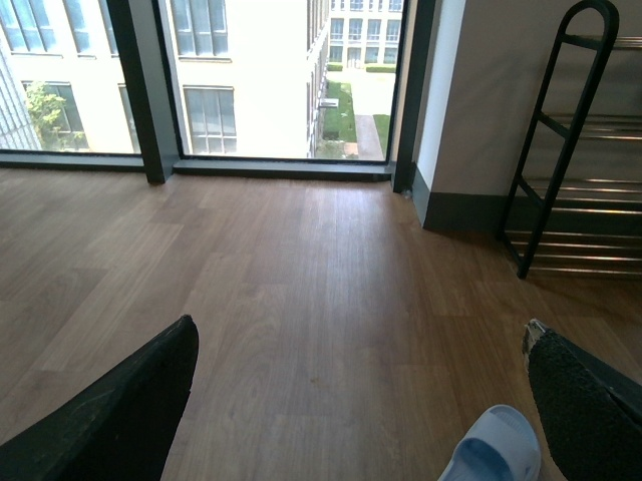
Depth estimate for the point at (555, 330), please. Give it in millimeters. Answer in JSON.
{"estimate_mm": 785}
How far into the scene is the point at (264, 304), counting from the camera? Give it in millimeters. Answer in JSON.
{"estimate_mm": 848}
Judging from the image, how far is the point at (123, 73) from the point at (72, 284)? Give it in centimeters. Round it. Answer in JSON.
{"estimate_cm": 70}
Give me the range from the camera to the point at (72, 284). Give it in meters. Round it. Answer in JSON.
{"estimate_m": 0.91}
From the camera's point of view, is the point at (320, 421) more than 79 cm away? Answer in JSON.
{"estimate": false}
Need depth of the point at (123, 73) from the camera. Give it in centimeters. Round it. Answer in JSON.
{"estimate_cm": 123}
